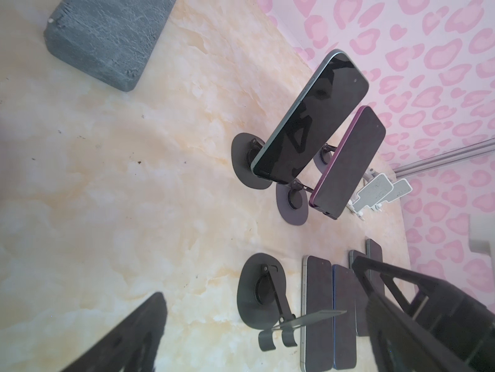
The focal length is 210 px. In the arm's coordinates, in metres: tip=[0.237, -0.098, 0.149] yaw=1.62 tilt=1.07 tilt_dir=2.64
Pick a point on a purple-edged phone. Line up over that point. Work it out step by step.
Purple-edged phone: pixel (355, 152)
Where the gripper would land: (156, 291)
Offset right in the image: about 0.196 m
Offset up in the image: about 0.161 m
Image right, in the arm's axes = (cos(yaw), sin(yaw)) = (cos(1.62), sin(1.62)) = (-0.049, 0.999)
Image up, in the arm's axes = (-sin(yaw), cos(yaw)) = (-0.999, -0.049)
Move = offset right * image right + offset up * image up = 0.196 * (-0.049, 0.999) + 0.161 * (-0.999, -0.049) = (-0.170, 0.188) m
Goal = tip + move = (0.237, -0.098) + (-0.170, 0.188) = (0.067, 0.090) m
Distance to move = sqrt((-0.170)^2 + 0.188^2) = 0.253 m
Lined up to begin with (within 0.02 m)? 0.253 >= 0.02, so no
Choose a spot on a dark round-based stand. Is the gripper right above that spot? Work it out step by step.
Dark round-based stand: pixel (247, 143)
Where the gripper would land: (156, 291)
Offset right in the image: about 0.095 m
Offset up in the image: about 0.185 m
Image right, in the arm's axes = (cos(yaw), sin(yaw)) = (cos(1.62), sin(1.62)) = (-0.049, 0.999)
Image up, in the arm's axes = (-sin(yaw), cos(yaw)) = (-0.999, -0.049)
Move = offset right * image right + offset up * image up = 0.095 * (-0.049, 0.999) + 0.185 * (-0.999, -0.049) = (-0.189, 0.086) m
Goal = tip + move = (0.237, -0.098) + (-0.189, 0.086) = (0.048, -0.012) m
Distance to move = sqrt((-0.189)^2 + 0.086^2) = 0.208 m
Lined up (within 0.02 m)? 0.208 >= 0.02, so no
